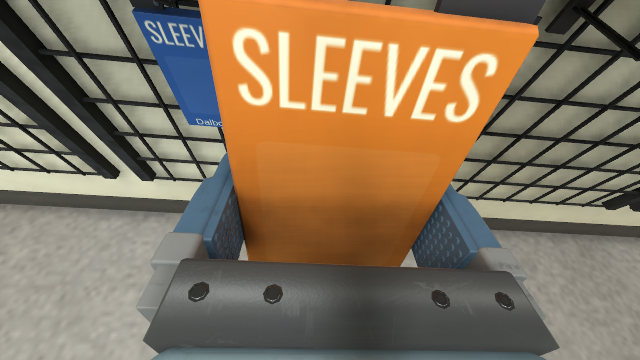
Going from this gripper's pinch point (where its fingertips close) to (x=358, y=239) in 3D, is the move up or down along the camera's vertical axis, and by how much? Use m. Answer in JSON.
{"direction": "down", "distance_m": 0.027}

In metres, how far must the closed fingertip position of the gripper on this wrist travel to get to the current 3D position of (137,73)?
0.426

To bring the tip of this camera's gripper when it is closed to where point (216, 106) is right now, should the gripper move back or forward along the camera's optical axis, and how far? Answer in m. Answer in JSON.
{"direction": "forward", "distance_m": 0.166}

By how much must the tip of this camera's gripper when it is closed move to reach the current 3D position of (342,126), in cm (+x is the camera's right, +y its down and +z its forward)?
(0.1, -2.0, -5.5)

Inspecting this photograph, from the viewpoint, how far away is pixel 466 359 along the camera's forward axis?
5.3cm

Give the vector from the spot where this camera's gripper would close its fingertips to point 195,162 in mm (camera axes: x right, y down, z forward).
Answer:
(-295, -43, 416)

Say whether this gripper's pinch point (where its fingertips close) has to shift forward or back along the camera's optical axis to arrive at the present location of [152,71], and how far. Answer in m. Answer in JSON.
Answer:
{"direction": "forward", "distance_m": 0.245}

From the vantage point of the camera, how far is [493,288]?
6.5 centimetres

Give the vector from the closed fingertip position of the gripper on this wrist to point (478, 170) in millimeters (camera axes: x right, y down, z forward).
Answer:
(390, -27, 460)

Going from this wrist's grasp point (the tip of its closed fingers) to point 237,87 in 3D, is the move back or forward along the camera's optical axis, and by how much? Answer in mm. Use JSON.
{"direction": "back", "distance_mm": 63}

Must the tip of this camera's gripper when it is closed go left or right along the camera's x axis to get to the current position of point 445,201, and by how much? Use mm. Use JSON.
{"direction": "right", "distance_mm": 47}

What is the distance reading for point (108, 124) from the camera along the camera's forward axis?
18.26 inches

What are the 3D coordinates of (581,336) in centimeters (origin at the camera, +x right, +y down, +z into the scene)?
(82.9, 49.6, 74.9)

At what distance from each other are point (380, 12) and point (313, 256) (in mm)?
108

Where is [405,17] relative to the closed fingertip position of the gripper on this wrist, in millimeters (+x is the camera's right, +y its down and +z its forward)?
(15, -43, -73)

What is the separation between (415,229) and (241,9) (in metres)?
0.106

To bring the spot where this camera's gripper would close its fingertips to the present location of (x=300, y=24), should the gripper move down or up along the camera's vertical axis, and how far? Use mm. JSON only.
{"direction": "up", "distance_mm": 41}

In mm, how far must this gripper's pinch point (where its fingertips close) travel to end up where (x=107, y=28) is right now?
411

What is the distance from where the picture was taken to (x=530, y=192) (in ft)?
2.231

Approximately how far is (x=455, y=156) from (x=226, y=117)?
0.079 metres
